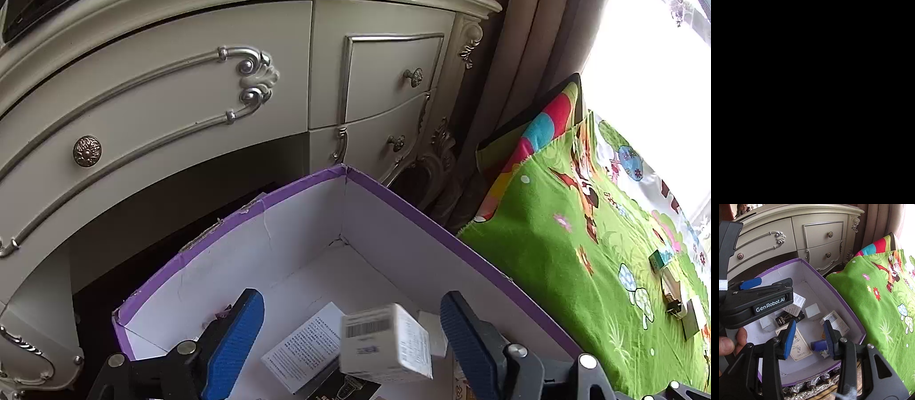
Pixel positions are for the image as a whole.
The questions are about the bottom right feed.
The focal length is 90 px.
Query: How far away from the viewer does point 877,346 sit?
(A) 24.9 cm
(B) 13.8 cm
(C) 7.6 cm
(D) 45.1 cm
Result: (B) 13.8 cm
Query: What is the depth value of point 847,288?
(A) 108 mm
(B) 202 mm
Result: (B) 202 mm
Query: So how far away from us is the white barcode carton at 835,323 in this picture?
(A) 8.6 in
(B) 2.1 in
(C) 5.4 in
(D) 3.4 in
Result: (A) 8.6 in
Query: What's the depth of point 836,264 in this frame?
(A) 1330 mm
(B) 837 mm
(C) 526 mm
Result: (C) 526 mm
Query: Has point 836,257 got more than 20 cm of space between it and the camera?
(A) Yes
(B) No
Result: (A) Yes
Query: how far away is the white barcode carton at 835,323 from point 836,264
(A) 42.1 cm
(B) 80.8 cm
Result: (A) 42.1 cm
